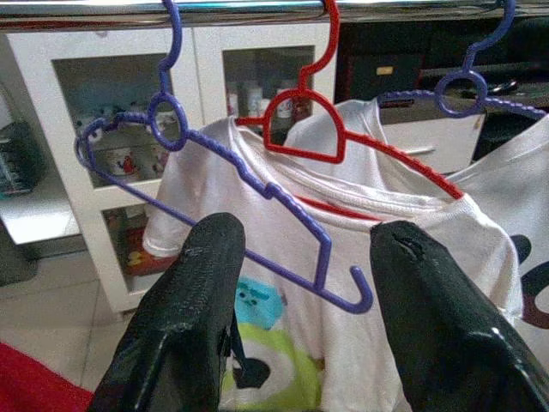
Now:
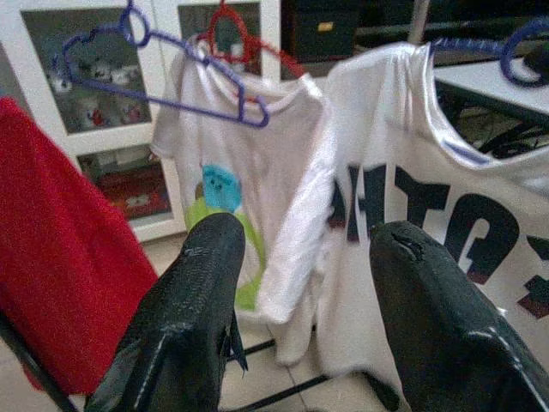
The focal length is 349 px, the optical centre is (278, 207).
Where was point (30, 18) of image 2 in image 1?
[61, 66]
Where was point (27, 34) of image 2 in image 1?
[56, 82]
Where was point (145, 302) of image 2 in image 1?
on the gripper
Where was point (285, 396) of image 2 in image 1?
out of view
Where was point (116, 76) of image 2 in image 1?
hidden
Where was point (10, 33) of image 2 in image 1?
[39, 82]
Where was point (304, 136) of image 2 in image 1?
hidden
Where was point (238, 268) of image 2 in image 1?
on the gripper
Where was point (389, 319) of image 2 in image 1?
on the gripper
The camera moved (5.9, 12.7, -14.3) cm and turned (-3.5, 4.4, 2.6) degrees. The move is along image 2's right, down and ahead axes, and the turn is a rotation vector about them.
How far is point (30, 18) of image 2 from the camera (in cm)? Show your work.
Same point in image 1: (61, 66)
Lens distortion: small
Without the rotation = (61, 66) rotated by (3.5, -4.4, -2.6) degrees = (8, 43)
Parallax in y = 43 − 18 = 25 px
Pixels from centre = 43 − 207 = -164 px
Depth = (focal length × move down − pixels from centre × move ahead) / parallax = (349 × 12.7 − (-164) × (-14.3)) / 25 = (4432.3 − 2345.2) / 25 = 2087.1 / 25 = 83.5 cm
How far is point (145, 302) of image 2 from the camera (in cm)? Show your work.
Same point in image 1: it moves with the camera, so can't triangulate
Depth ≈ 6.8 cm
